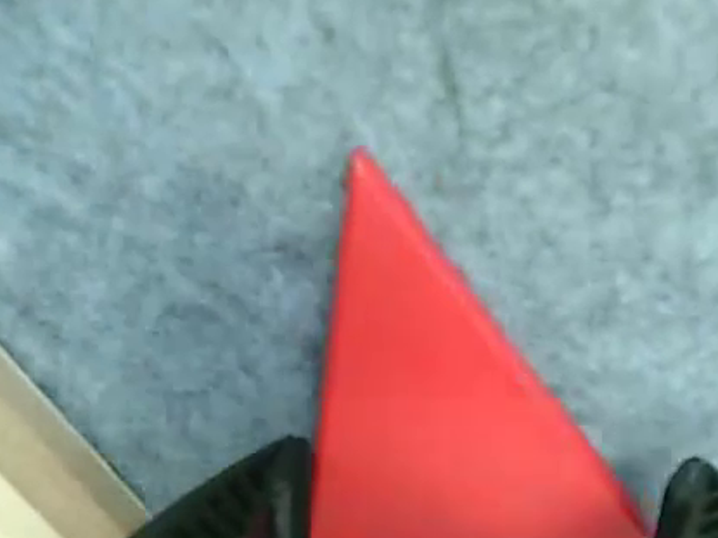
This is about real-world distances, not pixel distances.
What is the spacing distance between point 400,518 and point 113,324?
53mm

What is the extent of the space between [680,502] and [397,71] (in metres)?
0.069

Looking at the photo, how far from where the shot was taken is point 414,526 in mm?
119

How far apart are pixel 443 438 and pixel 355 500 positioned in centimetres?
1.7

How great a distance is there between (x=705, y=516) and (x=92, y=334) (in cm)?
9.0

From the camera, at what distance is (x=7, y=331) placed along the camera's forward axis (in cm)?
11.9

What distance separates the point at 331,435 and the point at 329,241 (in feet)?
0.094

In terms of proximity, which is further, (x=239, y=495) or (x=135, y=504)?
(x=135, y=504)

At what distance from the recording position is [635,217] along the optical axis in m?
0.109

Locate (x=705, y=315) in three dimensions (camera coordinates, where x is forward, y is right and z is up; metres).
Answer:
(0.115, 0.051, -0.007)

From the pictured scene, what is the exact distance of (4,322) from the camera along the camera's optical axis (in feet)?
0.387

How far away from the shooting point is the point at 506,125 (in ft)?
0.345

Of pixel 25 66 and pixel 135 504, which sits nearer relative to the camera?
pixel 25 66

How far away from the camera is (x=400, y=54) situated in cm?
10.2

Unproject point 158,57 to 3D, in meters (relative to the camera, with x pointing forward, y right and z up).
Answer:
(0.103, -0.026, 0.027)

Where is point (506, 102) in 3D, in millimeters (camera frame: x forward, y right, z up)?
(104, 19, 22)

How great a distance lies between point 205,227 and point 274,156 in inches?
0.57

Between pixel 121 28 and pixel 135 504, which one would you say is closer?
pixel 121 28

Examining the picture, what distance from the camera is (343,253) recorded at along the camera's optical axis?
105 millimetres

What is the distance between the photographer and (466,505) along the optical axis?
0.118 meters

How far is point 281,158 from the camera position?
107mm
